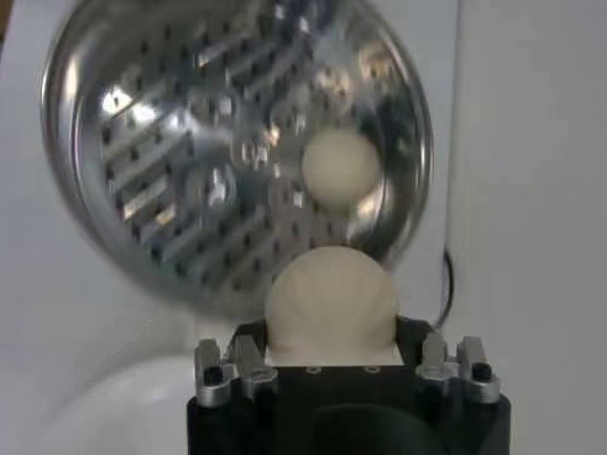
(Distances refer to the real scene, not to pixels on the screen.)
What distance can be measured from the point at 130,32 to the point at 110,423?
384mm

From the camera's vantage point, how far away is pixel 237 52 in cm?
38.1

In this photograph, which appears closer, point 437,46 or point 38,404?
point 38,404

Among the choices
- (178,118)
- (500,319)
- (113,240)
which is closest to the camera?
(113,240)

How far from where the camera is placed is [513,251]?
2.070 ft

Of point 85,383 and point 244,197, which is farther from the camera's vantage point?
point 85,383

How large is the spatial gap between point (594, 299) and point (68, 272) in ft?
2.553

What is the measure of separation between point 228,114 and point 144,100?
71mm

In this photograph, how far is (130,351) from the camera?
0.453 meters

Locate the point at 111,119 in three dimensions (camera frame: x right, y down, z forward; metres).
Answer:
(-0.156, -0.088, 0.337)

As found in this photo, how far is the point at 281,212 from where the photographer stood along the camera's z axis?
0.375 m

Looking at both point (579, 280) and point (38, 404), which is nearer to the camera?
point (38, 404)

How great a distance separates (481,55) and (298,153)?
45.1cm

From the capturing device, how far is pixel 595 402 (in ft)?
2.087

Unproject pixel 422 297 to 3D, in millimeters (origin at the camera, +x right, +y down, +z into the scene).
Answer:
(171, 100, 578)

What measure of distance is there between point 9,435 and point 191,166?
332 millimetres

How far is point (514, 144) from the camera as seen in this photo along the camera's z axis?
655 millimetres

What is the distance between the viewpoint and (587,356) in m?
0.645

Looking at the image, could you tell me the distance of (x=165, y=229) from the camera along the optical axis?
34.1 centimetres

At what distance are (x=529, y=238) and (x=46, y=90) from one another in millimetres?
659

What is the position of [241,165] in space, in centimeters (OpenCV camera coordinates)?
(-5.5, -5.6, 36.8)

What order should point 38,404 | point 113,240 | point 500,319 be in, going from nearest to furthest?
point 113,240, point 38,404, point 500,319

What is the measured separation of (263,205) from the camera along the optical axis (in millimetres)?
370
